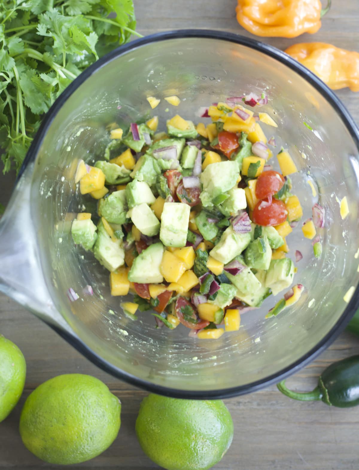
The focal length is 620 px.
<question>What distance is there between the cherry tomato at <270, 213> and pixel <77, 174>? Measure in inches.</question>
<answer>4.6in.</answer>
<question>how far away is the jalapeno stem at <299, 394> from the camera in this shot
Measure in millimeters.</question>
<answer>408mm.</answer>
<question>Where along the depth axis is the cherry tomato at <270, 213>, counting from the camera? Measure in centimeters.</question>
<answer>36.7cm.</answer>
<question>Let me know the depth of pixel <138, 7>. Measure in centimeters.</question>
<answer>41.5cm.</answer>
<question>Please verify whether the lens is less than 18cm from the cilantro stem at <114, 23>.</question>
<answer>No.</answer>
